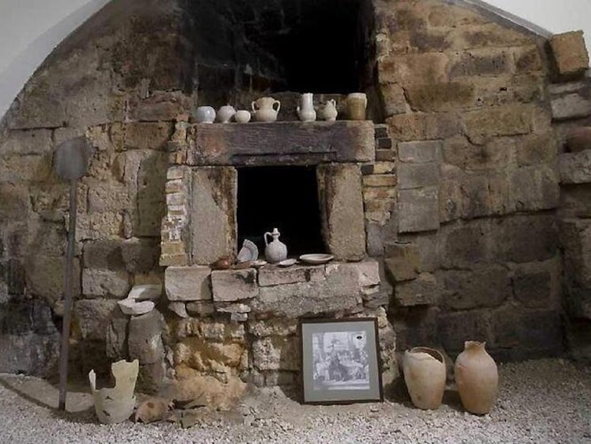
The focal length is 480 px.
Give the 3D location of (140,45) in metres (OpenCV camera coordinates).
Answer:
(-0.85, -0.97, 2.64)

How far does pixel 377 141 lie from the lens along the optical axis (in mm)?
2488

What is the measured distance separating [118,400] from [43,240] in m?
1.08

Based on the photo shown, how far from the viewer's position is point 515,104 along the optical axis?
2583 mm

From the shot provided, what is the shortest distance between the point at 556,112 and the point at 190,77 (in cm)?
202

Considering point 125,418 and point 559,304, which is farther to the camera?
point 559,304

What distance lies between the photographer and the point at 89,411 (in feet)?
7.32

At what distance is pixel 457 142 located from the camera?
2.58 m

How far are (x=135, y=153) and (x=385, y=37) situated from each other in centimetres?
150

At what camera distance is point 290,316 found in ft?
7.63

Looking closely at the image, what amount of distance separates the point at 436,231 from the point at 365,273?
0.50 meters

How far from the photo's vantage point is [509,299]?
2604 mm

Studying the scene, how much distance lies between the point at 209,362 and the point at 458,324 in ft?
4.40

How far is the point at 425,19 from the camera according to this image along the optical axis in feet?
8.60

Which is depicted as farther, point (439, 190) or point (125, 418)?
point (439, 190)

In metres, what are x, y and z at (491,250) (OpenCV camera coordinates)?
(1.06, 0.15, 2.58)

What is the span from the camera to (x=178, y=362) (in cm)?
240

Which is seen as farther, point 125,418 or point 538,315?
point 538,315

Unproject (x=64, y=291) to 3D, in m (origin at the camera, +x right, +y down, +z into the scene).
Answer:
(-1.25, 0.38, 2.60)

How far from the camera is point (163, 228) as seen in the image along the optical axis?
2.38 m

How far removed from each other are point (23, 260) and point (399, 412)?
2145 mm
